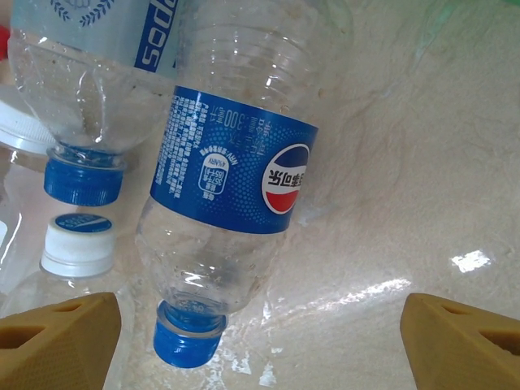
- The blue label near (233, 158) less wide than 7 cm?
- yes
